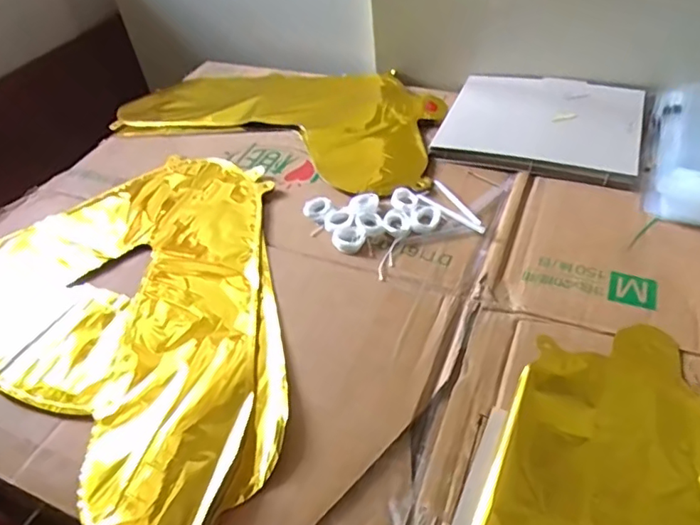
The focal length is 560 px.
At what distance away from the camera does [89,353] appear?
41.6 centimetres

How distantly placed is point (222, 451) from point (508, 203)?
1.096 ft

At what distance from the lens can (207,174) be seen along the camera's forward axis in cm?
58.3

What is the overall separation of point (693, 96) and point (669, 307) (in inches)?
11.88

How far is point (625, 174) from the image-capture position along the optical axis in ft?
1.705

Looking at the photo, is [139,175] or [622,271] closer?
[622,271]

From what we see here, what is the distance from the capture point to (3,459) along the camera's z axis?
372 millimetres

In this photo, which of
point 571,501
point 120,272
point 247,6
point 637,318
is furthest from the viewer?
point 247,6

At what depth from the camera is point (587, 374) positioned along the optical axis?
368 mm

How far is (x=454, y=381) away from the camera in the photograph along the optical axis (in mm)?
387

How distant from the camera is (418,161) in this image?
1.896ft

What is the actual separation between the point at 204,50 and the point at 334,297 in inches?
37.95

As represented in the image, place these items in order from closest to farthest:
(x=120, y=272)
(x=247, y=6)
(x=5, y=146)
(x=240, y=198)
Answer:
(x=120, y=272), (x=240, y=198), (x=5, y=146), (x=247, y=6)

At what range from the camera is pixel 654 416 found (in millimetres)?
345

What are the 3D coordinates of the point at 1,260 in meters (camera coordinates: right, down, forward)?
(-0.318, -0.002, 0.514)

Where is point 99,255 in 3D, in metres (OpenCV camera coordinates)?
(-0.228, -0.006, 0.512)

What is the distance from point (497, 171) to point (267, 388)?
317 mm

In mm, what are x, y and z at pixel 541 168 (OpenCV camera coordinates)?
(187, -92, 544)

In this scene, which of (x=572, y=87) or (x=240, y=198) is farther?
(x=572, y=87)

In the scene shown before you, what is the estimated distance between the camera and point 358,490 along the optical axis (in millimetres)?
339

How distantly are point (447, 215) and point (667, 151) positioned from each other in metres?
0.222

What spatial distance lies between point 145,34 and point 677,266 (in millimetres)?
1020

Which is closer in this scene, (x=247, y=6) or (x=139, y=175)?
(x=139, y=175)
